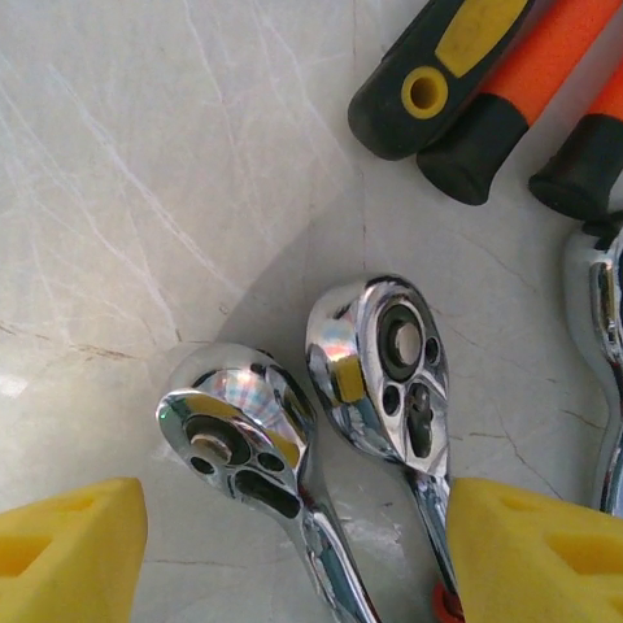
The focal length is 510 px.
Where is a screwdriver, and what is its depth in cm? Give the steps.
Pixel: (436, 64)
Endpoints: (400, 36), (473, 91)
Apparent span = √((473 − 400)² + (91 − 36)²) = 91 px
True span ≈ 1.6 cm
Depth = focal length × true span / apparent span = 510 × 1.6 / 91 = 9.0 cm
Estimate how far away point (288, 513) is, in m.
0.101
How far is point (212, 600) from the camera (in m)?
0.122
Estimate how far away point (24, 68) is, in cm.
8.9
